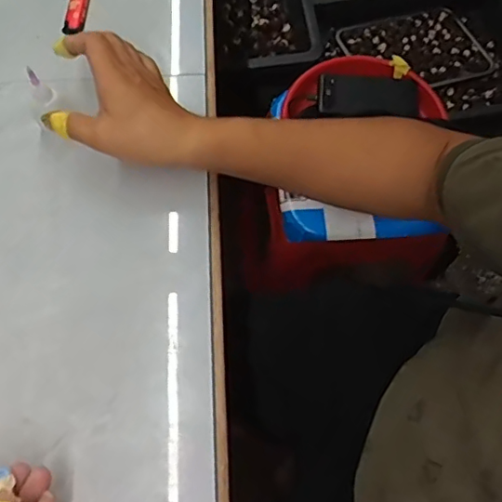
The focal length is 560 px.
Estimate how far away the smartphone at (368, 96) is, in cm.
88.1
